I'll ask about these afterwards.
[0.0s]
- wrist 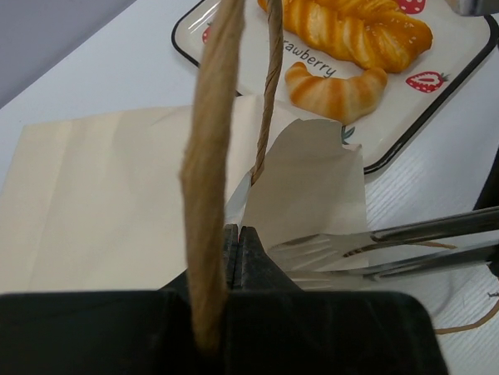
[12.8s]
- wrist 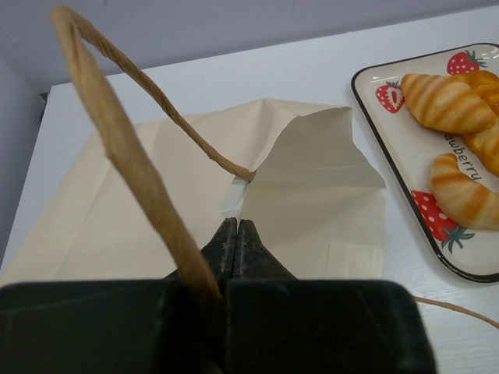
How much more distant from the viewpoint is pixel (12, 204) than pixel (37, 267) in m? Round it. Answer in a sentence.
From the camera, pixel (12, 204) is more distant than pixel (37, 267) by 0.12 m.
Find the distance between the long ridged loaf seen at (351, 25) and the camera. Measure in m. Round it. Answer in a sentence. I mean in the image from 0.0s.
From the lens, the long ridged loaf seen at (351, 25) is about 0.38 m away.
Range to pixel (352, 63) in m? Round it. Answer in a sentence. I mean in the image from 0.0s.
Relative to the camera, pixel (352, 63) sits at a depth of 0.40 m.
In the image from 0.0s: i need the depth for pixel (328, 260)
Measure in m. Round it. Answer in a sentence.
The camera sees pixel (328, 260) at a depth of 0.28 m.
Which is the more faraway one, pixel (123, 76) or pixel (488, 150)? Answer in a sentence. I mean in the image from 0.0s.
Comparing how far pixel (123, 76) and pixel (488, 150) are from the camera, the farther is pixel (123, 76).
